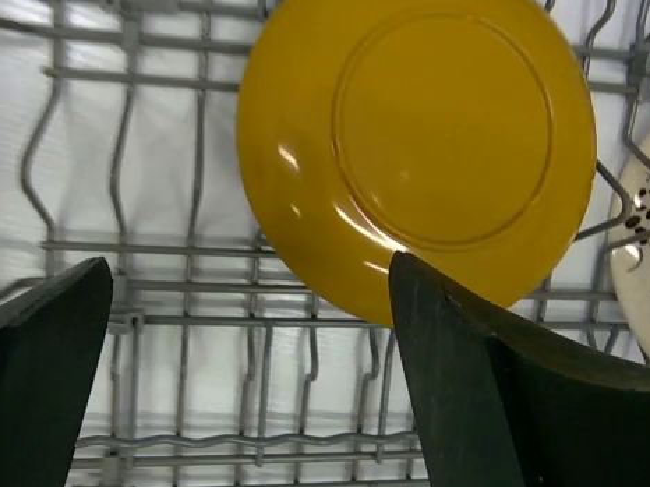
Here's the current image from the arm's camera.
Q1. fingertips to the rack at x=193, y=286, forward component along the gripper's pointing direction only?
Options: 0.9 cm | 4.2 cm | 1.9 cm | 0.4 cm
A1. 4.2 cm

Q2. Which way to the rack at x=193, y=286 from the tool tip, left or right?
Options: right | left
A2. left

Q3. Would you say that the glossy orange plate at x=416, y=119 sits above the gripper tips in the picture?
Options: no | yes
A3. yes

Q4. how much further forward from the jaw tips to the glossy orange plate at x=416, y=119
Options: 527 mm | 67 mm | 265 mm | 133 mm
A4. 67 mm

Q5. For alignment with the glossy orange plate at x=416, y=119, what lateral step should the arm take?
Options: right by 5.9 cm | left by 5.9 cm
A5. right by 5.9 cm

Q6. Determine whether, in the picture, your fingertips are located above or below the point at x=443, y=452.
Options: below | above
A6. above

